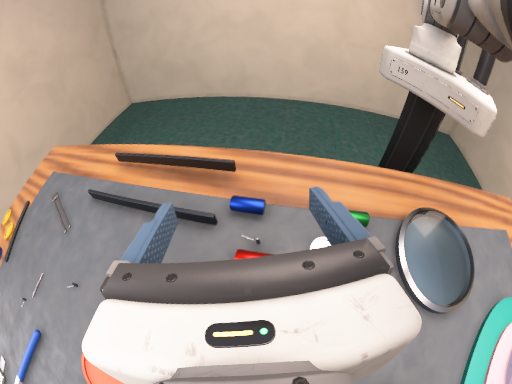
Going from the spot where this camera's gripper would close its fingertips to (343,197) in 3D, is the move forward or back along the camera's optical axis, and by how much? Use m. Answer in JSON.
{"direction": "forward", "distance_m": 0.201}

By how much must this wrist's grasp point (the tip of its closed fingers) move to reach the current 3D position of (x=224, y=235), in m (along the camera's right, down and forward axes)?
(-0.037, 0.056, 0.146)

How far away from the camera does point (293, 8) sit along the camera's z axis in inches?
52.88

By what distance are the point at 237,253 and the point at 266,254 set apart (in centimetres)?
3.9

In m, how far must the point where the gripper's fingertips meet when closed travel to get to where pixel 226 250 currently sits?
0.15

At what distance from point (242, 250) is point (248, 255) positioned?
0.49 inches

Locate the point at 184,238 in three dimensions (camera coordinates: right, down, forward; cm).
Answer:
(-11.4, 7.4, 30.7)

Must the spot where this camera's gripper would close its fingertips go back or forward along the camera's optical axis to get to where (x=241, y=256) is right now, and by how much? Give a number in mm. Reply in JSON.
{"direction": "forward", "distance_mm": 97}

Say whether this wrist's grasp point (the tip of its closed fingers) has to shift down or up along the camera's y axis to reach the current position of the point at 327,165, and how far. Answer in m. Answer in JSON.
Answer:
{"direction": "up", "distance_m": 0.068}

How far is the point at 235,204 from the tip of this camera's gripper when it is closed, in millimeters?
156

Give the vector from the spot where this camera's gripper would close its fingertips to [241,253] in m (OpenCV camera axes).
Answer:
(-0.008, 0.070, 0.100)

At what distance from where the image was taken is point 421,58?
0.31 meters

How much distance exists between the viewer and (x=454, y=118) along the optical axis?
11.47 inches

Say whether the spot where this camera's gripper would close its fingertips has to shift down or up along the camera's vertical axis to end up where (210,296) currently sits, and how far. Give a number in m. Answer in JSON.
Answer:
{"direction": "down", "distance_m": 0.022}

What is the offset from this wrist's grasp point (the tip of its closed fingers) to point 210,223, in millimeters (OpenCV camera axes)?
(-61, 39, 154)

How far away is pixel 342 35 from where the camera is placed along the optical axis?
4.742ft

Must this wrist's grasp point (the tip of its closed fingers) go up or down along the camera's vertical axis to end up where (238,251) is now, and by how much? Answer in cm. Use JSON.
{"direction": "down", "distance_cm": 6.8}

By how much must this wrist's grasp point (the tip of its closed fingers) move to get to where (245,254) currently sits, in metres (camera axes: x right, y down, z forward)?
(-0.002, 0.071, 0.099)

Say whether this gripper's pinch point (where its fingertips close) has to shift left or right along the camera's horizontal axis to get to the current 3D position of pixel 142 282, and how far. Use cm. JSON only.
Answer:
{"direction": "left", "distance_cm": 3.1}
